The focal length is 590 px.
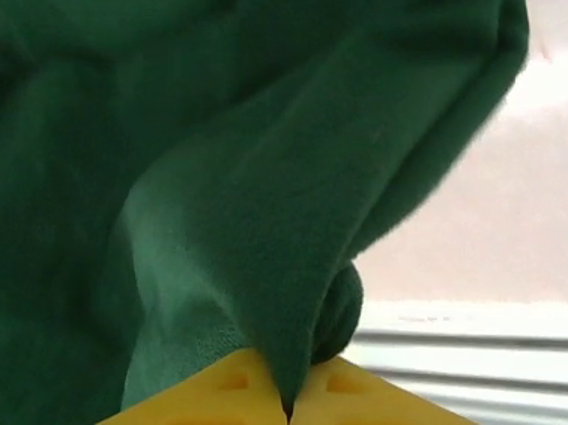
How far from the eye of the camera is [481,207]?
9.39 inches

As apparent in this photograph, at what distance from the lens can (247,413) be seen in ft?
0.236

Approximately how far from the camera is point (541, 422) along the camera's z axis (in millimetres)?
305

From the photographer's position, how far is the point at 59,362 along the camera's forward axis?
22.5cm

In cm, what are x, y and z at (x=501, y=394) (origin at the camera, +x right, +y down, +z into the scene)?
(11.1, 9.2, 30.6)

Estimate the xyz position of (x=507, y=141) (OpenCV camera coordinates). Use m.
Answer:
(0.081, -0.026, 0.214)

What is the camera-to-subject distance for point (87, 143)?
27.3 centimetres

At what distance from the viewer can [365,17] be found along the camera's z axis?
7.14 inches

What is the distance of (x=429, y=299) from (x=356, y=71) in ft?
0.544

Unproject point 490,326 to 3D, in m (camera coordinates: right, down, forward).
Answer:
(0.097, 0.053, 0.279)

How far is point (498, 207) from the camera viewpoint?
23.5 centimetres

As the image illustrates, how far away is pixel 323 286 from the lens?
0.291 ft

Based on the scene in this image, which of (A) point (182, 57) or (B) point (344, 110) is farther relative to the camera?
(A) point (182, 57)

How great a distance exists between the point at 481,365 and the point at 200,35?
20.9 centimetres

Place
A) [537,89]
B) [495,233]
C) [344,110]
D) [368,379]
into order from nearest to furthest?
[368,379] < [344,110] < [537,89] < [495,233]

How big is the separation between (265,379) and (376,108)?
7.3 centimetres

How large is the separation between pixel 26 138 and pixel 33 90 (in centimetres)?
2.8

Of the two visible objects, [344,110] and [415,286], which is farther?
[415,286]

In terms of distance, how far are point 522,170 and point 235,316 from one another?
0.532 ft

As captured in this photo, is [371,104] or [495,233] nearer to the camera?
[371,104]

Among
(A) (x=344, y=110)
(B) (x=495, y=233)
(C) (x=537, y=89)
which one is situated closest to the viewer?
(A) (x=344, y=110)

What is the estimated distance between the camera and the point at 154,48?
255mm
